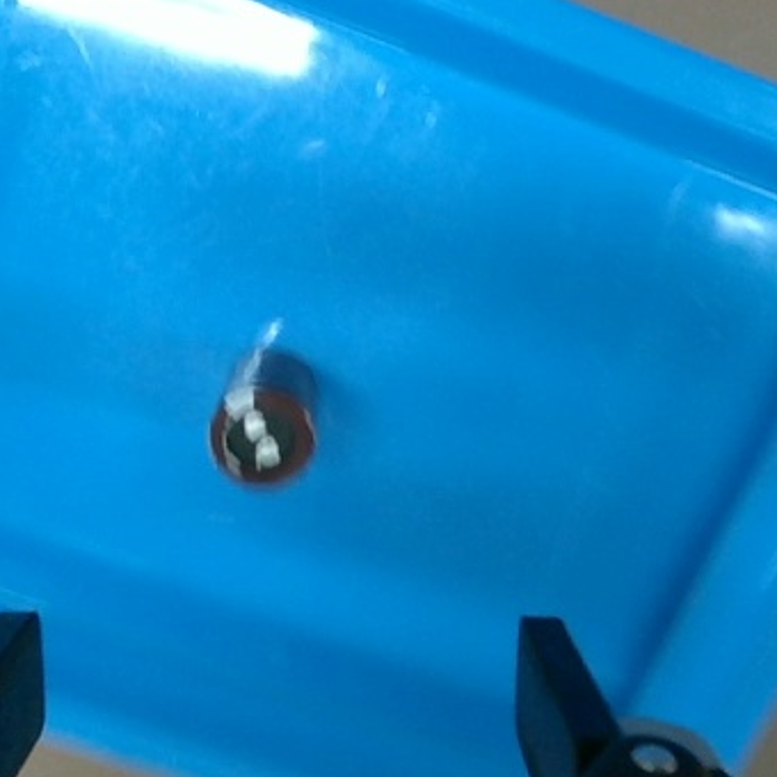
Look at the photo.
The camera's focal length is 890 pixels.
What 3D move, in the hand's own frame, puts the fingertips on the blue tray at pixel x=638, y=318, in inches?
4.2in to the right, 2.3in up and 4.7in forward.
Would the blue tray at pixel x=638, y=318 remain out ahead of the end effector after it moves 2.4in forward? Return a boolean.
True
